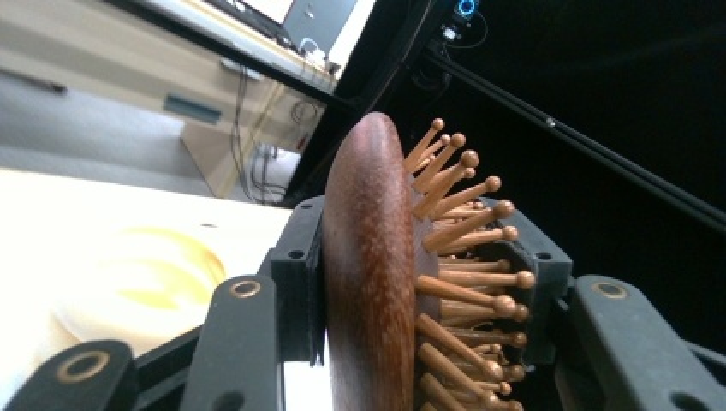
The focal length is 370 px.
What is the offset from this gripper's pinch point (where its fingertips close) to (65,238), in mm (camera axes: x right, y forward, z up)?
(-274, 213, -22)

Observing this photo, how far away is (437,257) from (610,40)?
1.29 m

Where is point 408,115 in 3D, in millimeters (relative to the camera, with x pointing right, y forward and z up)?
(180, 1506, 364)

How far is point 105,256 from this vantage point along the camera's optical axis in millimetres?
207

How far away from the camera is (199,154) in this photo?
72.55 inches

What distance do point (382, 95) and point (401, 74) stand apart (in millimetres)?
104

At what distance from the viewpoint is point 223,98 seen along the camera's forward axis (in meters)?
1.43

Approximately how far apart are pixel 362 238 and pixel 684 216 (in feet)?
3.75

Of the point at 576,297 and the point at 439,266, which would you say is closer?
the point at 576,297

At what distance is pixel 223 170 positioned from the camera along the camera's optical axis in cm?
169.4

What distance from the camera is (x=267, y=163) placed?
6.599 feet

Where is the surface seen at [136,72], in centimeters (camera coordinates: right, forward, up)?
(-75.6, 122.3, 44.0)

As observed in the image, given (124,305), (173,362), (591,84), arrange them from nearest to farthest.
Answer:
1. (173,362)
2. (124,305)
3. (591,84)

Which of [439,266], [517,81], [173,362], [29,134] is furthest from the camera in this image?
[29,134]

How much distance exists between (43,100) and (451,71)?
5.550ft

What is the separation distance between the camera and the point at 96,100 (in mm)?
1810

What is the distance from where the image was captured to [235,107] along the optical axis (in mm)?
1474

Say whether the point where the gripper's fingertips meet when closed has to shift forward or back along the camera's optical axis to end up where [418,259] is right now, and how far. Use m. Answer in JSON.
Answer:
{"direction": "back", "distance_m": 0.025}

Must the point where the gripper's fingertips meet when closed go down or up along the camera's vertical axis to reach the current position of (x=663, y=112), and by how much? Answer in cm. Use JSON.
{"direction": "up", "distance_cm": 25.0}

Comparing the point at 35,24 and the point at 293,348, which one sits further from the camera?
the point at 35,24

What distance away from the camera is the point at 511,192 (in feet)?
3.98

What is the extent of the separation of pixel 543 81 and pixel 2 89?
2037 millimetres

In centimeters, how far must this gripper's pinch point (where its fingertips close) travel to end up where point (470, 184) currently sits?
126.0

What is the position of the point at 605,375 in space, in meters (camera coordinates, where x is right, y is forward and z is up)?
(0.038, 0.059, -0.027)

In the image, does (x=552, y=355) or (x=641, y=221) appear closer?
(x=552, y=355)

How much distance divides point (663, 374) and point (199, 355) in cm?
6.8

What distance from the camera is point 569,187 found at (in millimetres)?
1087
